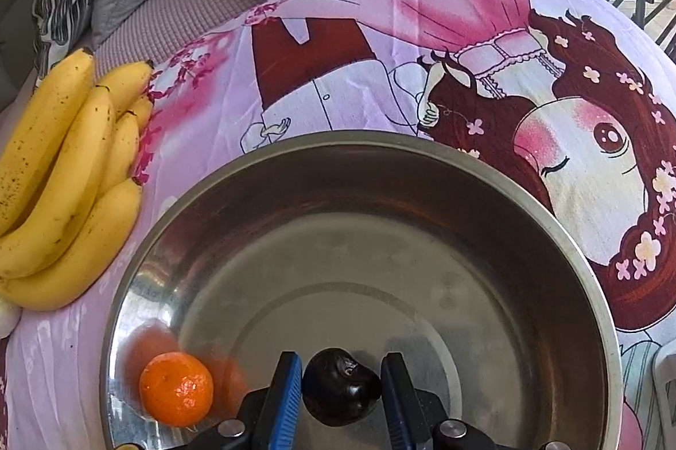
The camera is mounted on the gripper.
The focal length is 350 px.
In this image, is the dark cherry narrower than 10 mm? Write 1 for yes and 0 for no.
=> 0
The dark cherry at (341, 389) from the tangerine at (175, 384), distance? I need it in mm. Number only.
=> 81
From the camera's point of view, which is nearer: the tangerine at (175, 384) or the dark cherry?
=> dark cherry
